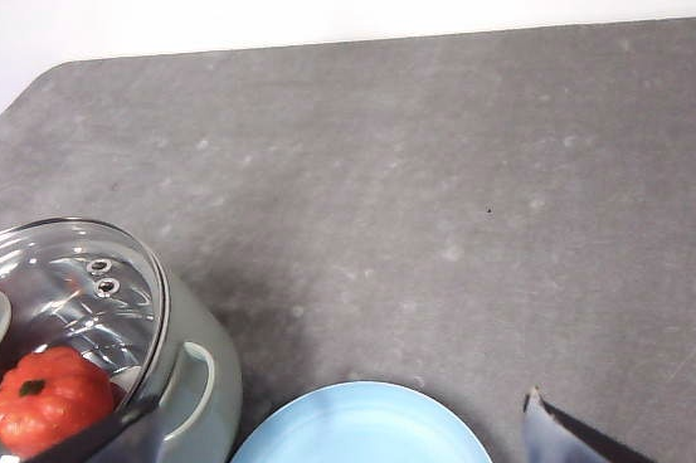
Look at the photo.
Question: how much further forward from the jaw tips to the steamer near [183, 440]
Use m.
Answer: 0.156 m

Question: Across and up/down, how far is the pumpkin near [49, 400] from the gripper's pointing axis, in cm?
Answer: 19.3 cm left, 12.5 cm down

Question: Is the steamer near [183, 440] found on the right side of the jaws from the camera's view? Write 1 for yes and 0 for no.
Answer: 0

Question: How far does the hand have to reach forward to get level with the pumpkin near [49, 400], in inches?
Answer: 8.3 in

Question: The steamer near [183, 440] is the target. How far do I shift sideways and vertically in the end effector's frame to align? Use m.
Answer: 0.090 m left, 0.118 m down

